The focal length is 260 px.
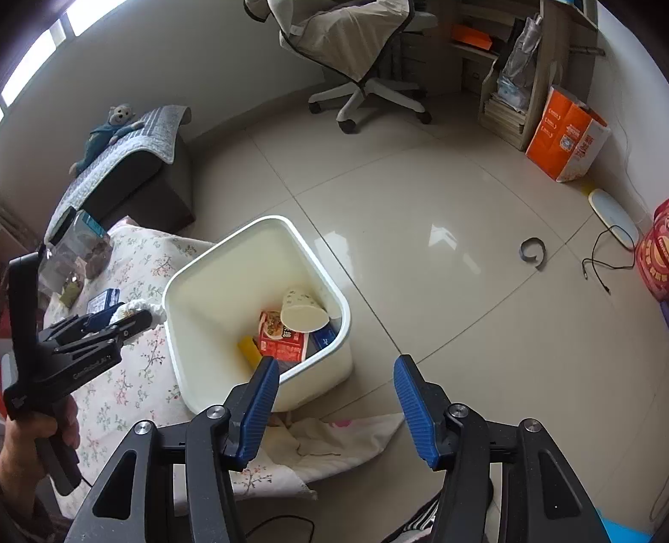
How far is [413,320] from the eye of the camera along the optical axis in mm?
522

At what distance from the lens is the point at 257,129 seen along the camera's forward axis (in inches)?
45.24

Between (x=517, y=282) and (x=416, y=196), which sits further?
(x=416, y=196)

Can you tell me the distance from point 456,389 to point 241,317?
17.24 inches

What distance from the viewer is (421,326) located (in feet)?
1.68

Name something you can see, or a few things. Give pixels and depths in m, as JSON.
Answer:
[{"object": "red snack pack", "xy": [278, 336], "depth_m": 0.440}, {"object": "bin", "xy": [336, 293], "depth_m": 0.281}]

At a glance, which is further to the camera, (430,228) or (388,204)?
(388,204)

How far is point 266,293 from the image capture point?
18.52 inches

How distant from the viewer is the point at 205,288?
0.38m

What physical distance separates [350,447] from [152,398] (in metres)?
0.33

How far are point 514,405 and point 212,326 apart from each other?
0.60 metres

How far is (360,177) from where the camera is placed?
790 mm

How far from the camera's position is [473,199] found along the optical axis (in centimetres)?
67.5

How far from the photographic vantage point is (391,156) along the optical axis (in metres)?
0.83

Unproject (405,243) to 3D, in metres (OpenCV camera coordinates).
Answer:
(0.174, -0.070, 0.627)

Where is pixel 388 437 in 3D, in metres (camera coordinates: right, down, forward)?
(0.095, 0.291, 0.390)

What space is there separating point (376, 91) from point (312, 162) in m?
0.48

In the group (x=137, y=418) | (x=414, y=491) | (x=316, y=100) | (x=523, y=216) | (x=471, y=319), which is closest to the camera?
(x=137, y=418)
